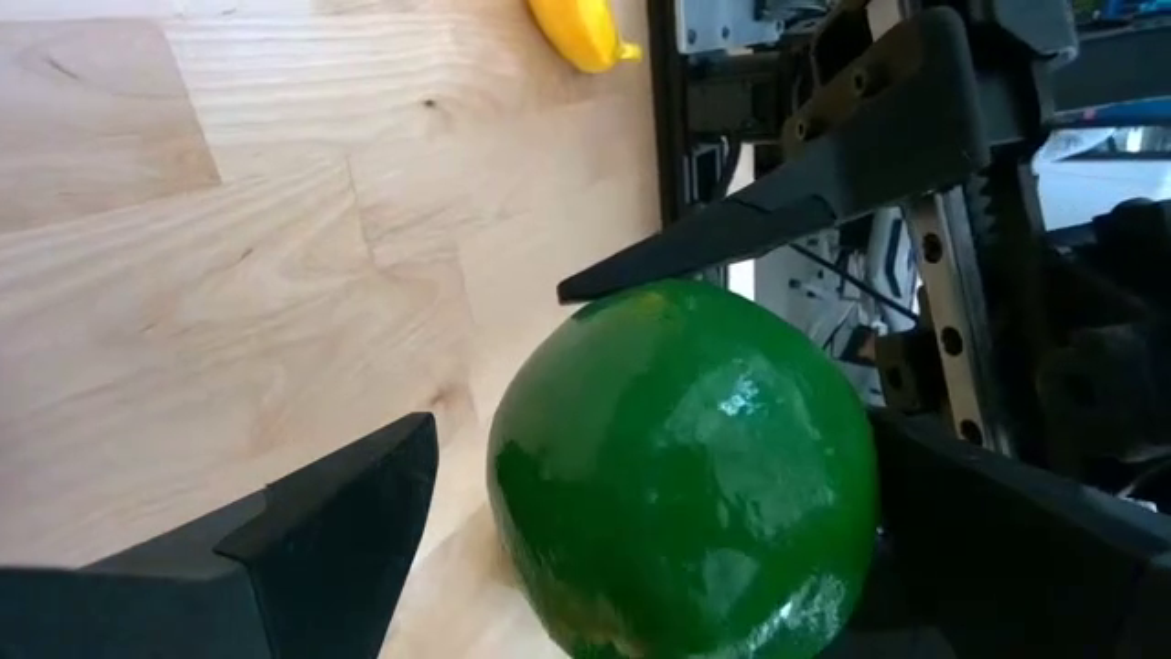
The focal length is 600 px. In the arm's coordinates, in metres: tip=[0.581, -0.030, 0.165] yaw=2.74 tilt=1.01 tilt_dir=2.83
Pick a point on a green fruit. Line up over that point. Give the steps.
Green fruit: pixel (685, 482)
Going straight down, the gripper lands at: (210, 325)
Error right in the picture ~ -0.024 m, ignoring height (the point only appears right of the landing spot because of the viewpoint)
Error up in the picture ~ 0.008 m, ignoring height (the point only appears below the landing spot because of the viewpoint)
Picture right, in the arm's axes = (cos(yaw), sin(yaw)) = (cos(2.74), sin(2.74)) = (-0.920, 0.391)
Picture up, in the arm's axes = (-sin(yaw), cos(yaw)) = (-0.391, -0.920)
Move = error right * picture right + error up * picture up = -0.024 * (-0.920, 0.391) + 0.008 * (-0.391, -0.920) = (0.019, -0.017) m
Target = tip + move = (0.581, -0.030) + (0.019, -0.017) = (0.600, -0.047) m
Length of the move = sqrt(0.019**2 + (-0.017)**2) = 0.025 m
Already lined up (within 0.02 m)? 0.025 >= 0.02, so no
